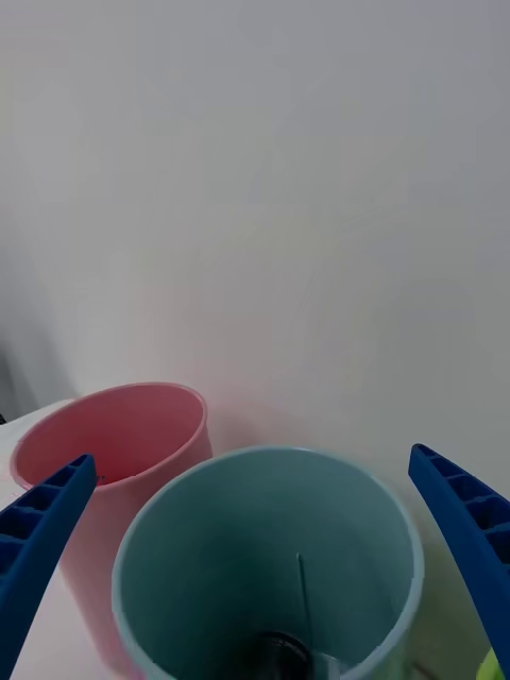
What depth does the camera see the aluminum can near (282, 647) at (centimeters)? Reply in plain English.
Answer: It's about 34.5 centimetres away.
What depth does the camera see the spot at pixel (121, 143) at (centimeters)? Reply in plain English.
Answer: It's about 42.6 centimetres away.
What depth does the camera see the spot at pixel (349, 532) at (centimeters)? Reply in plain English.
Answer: It's about 28.9 centimetres away.
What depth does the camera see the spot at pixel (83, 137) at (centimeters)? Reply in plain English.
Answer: It's about 47.9 centimetres away.
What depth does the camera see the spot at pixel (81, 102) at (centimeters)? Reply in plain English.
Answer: It's about 45.5 centimetres away.
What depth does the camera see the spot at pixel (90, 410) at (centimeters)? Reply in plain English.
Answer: It's about 41.7 centimetres away.
